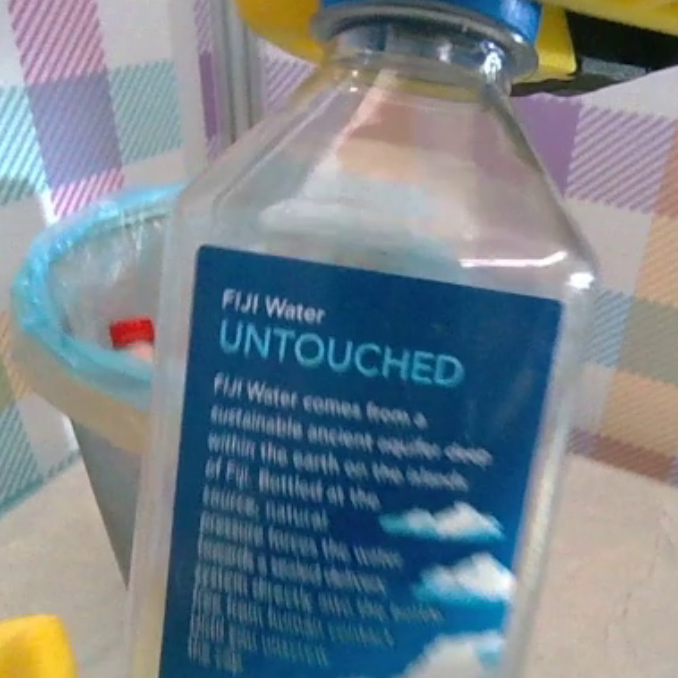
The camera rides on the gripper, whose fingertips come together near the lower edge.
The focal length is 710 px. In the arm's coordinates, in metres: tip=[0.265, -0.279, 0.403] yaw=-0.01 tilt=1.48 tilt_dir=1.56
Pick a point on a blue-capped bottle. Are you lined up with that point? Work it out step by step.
Blue-capped bottle: at (380, 263)
Spot straight below the gripper: (418, 652)
Offset right in the picture ≈ -0.006 m
Offset up in the picture ≈ 0.008 m
Picture right, in the arm's axes = (cos(yaw), sin(yaw)) = (cos(-0.01), sin(-0.01)) = (1.000, -0.010)
Picture up, in the arm's axes = (-sin(yaw), cos(yaw)) = (0.010, 1.000)
Move = offset right × picture right + offset up × picture up = -0.006 × (1.000, -0.010) + 0.008 × (0.010, 1.000) = (-0.006, 0.008) m
New position = tip + move = (0.265, -0.279) + (-0.006, 0.008) = (0.259, -0.271) m
Length of the move = √((-0.006)² + 0.008²) = 0.010 m
Lined up (within 0.02 m)? 0.010 < 0.02, so yes
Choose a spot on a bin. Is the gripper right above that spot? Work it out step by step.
Bin: at (90, 272)
Spot straight below the gripper: (418, 652)
Offset right in the picture ≈ -0.209 m
Offset up in the picture ≈ 0.377 m
Picture right, in the arm's axes = (cos(yaw), sin(yaw)) = (cos(-0.01), sin(-0.01)) = (1.000, -0.010)
Picture up, in the arm's axes = (-sin(yaw), cos(yaw)) = (0.010, 1.000)
Move = offset right × picture right + offset up × picture up = -0.209 × (1.000, -0.010) + 0.377 × (0.010, 1.000) = (-0.205, 0.379) m
New position = tip + move = (0.265, -0.279) + (-0.205, 0.379) = (0.060, 0.100) m
Length of the move = √((-0.205)² + 0.379²) = 0.431 m
Lined up (within 0.02 m)? 0.431 ≥ 0.02, so no
